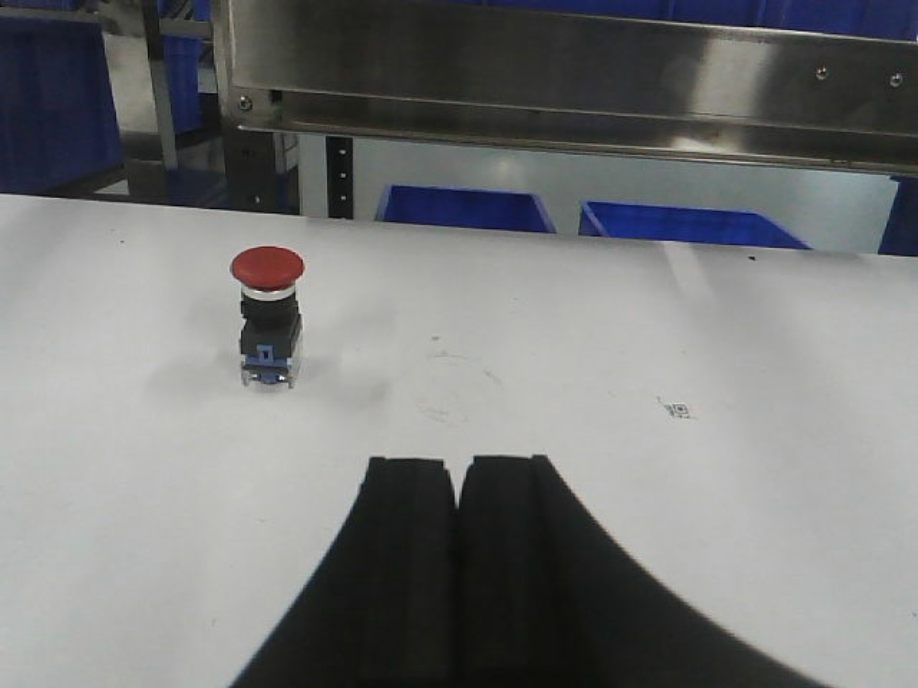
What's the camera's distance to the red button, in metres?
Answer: 0.379
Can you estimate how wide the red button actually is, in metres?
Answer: 0.037
